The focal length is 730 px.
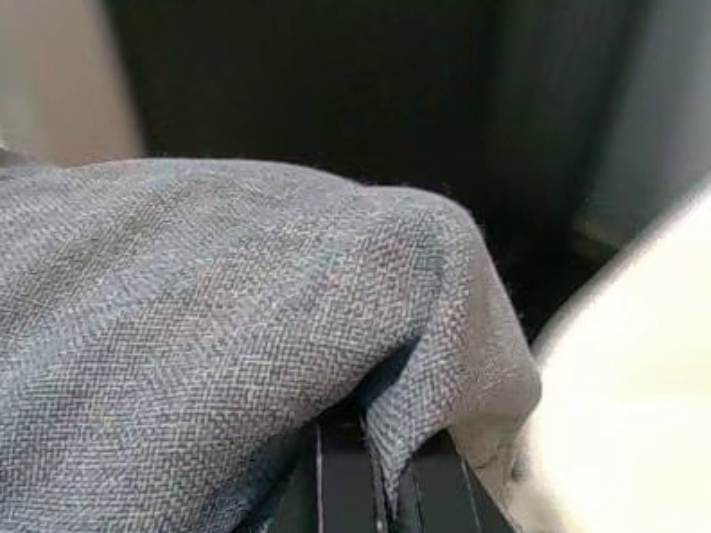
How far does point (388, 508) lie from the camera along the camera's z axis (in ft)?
0.276

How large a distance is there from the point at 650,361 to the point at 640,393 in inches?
0.91

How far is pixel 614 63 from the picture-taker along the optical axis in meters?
0.817

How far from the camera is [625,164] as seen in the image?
937 mm

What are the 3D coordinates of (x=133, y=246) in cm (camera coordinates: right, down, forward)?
(-3.7, -0.3, 11.9)

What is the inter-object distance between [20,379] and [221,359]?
0.029 meters

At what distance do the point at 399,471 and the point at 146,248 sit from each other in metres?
0.058

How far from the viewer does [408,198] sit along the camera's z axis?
115mm

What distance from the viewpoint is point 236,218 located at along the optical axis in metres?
0.123

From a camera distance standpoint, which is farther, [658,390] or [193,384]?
[658,390]

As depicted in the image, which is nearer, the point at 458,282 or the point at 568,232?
the point at 458,282

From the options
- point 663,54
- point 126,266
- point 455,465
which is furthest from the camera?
point 663,54

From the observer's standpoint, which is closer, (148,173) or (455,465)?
(455,465)

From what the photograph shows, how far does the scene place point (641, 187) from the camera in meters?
0.941

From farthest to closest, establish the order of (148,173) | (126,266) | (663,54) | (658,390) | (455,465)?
(663,54) > (658,390) > (148,173) > (126,266) > (455,465)

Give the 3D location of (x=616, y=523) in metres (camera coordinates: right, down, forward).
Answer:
(0.148, 0.146, 0.412)

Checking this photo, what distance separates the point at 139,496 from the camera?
0.277ft

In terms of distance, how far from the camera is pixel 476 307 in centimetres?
10.1

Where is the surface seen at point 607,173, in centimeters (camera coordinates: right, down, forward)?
(31.8, -11.7, 95.0)

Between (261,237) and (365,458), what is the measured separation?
42 mm

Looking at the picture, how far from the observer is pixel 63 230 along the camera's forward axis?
0.391 ft
